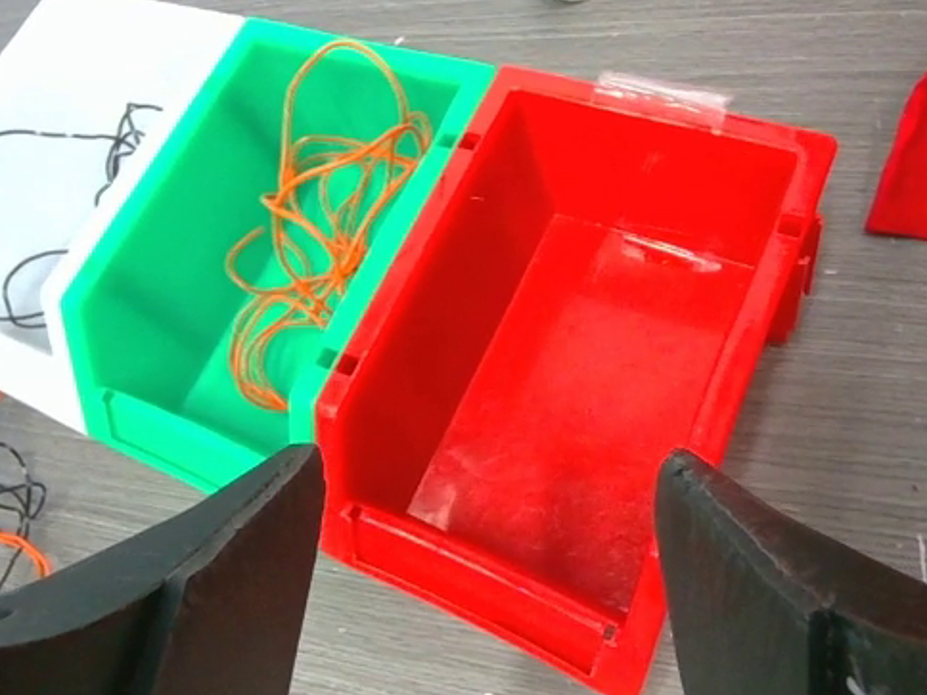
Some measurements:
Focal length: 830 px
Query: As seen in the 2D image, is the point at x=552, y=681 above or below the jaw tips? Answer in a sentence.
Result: In the 2D image, the point at x=552, y=681 is below the jaw tips.
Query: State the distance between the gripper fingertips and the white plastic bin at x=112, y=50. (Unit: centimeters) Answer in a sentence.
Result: The distance from the fingertips to the white plastic bin at x=112, y=50 is 35.8cm.
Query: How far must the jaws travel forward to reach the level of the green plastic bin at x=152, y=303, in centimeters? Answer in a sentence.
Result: Along the gripper's pointing direction, the green plastic bin at x=152, y=303 lies ahead of the fingertips by 15.2cm.
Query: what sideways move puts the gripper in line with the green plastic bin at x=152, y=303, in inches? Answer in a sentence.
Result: To line the gripper up with the green plastic bin at x=152, y=303, it needs to move 5.4in to the left.
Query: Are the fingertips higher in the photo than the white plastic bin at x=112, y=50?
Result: No.
